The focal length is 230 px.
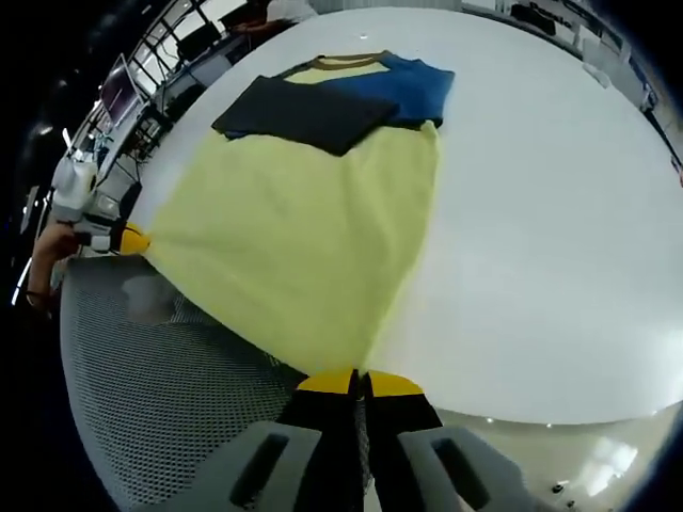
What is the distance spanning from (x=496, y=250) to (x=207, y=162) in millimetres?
363

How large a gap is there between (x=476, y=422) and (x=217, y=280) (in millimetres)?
245

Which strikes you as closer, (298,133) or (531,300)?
(531,300)

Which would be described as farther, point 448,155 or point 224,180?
point 224,180

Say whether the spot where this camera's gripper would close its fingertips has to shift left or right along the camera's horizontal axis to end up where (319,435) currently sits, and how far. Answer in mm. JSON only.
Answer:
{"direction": "left", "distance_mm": 22}

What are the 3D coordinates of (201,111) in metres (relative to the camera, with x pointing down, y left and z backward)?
(-0.375, 0.369, -0.345)

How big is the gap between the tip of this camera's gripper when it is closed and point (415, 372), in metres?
0.033

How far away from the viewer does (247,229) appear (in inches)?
7.54

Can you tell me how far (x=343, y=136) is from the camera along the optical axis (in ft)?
0.638

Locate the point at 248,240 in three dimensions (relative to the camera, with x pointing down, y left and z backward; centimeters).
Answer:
(-2.4, 9.7, -18.7)

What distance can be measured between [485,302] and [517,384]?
0.069m

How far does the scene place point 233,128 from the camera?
0.825 ft

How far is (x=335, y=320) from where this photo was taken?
153 millimetres

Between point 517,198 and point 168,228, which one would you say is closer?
point 517,198

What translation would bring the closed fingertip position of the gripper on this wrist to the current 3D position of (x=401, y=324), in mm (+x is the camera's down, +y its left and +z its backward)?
(-17, -20, -16)

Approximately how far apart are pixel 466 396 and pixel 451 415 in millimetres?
17

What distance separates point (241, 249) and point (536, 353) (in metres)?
0.258

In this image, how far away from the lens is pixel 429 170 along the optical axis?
6.61 inches

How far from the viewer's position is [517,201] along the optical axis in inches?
5.77

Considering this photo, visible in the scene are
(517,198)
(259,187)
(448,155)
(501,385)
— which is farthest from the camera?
(259,187)

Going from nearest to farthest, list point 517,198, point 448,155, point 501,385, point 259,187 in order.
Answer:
point 501,385 → point 517,198 → point 448,155 → point 259,187

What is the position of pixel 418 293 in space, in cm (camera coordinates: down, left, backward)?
(1.8, -4.3, -14.7)

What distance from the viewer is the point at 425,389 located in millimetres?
129

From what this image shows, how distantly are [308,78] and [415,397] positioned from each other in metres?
0.399

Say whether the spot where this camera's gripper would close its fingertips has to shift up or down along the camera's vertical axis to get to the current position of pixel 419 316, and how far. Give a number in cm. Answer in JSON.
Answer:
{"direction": "up", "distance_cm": 2.3}

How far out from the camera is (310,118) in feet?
0.704

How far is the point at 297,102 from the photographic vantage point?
232 millimetres
